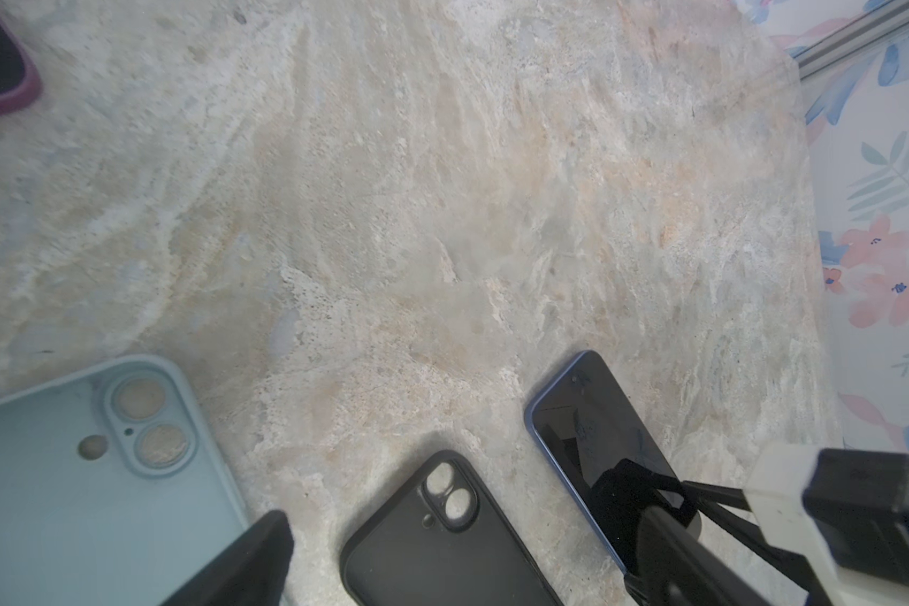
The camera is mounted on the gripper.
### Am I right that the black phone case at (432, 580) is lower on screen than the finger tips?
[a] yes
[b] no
a

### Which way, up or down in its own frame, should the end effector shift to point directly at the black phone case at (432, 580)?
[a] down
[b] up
a

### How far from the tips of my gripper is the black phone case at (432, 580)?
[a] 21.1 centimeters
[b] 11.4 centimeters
b

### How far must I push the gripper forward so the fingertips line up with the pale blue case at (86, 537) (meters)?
0.019 meters

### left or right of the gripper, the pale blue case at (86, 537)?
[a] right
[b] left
b

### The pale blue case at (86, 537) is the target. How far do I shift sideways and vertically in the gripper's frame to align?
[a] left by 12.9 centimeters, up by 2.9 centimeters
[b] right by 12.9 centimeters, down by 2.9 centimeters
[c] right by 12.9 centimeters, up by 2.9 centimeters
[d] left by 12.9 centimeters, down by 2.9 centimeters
d

